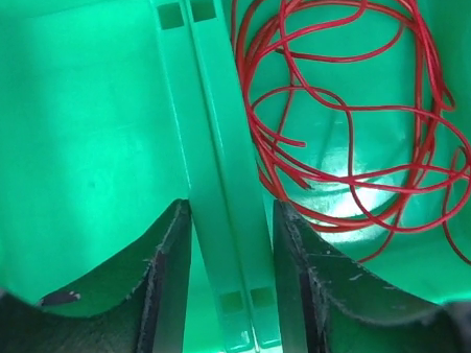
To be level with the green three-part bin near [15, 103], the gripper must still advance 0.065 m.
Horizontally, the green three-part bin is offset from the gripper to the left.
